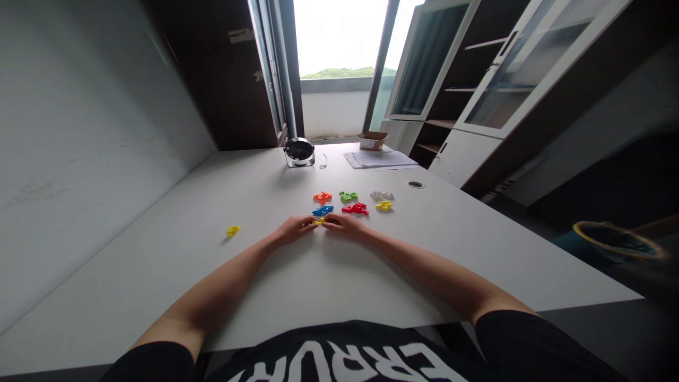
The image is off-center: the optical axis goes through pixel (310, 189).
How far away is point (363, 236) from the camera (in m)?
0.41

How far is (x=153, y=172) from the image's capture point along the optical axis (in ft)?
2.16

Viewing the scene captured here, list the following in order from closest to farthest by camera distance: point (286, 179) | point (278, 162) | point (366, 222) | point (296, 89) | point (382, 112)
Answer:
point (366, 222) < point (286, 179) < point (278, 162) < point (296, 89) < point (382, 112)

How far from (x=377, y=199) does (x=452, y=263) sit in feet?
1.10

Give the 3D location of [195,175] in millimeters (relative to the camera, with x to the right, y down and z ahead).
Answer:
(-573, -94, 828)

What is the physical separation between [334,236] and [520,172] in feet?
6.31

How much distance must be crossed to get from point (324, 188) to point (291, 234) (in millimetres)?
324

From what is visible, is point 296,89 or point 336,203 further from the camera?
point 296,89

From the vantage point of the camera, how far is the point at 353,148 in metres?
1.08

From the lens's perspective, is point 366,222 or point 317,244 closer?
point 317,244

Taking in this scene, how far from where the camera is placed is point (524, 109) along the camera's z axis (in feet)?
3.41

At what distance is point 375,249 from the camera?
0.40 meters

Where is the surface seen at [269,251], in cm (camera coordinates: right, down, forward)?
(-9.6, 19.5, 39.3)

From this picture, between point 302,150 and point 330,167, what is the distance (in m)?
0.18

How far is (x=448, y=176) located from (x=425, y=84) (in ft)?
3.93

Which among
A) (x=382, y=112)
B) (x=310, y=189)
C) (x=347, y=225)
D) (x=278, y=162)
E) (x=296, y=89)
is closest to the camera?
(x=347, y=225)

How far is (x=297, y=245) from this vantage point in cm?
42.5

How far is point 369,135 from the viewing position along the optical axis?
1044 millimetres

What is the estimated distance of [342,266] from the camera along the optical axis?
0.39m

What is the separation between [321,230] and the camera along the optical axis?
0.49m

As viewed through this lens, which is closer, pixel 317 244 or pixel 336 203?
pixel 317 244

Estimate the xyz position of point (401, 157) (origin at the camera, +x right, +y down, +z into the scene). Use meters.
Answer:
(0.511, -0.244, 0.925)

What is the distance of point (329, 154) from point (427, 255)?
826mm
